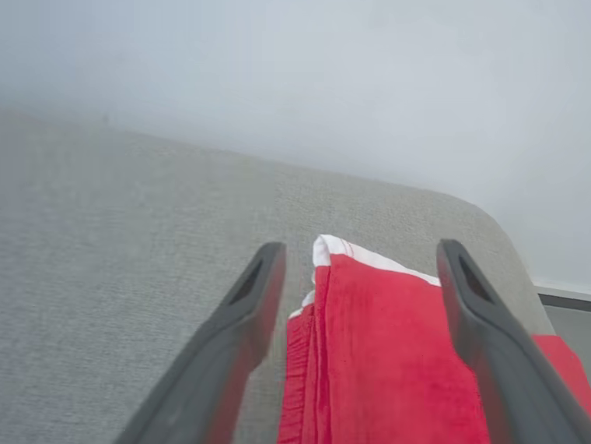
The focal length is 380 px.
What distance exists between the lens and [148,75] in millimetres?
525

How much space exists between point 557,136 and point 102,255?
57.0 centimetres

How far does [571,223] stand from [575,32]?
31.6 centimetres

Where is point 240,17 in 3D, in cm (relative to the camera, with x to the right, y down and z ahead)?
(-6.2, -23.8, 46.8)

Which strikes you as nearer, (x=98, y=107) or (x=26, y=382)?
(x=26, y=382)

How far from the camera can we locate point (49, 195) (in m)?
0.347

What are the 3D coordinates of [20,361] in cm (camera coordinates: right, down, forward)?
(-15.5, 8.0, 23.8)

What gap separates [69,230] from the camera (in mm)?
318

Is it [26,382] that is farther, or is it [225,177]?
[225,177]

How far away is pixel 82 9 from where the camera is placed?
48.9cm

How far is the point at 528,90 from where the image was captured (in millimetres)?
461

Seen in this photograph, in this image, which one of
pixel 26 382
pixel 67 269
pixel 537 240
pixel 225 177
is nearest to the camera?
pixel 26 382

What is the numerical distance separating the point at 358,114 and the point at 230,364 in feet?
1.599

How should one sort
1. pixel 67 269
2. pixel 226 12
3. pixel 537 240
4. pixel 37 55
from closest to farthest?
pixel 67 269
pixel 226 12
pixel 37 55
pixel 537 240

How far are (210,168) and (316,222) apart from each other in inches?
5.07

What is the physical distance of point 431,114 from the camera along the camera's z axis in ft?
1.647

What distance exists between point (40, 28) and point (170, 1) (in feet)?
0.544

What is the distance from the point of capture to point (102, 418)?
8.58 inches

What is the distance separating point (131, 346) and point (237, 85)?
0.369m

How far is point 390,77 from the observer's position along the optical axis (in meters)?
0.481

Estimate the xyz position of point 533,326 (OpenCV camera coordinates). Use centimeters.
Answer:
(21.2, 9.4, 30.1)

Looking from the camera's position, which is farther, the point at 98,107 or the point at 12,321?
the point at 98,107

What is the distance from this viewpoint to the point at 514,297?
32.9 cm
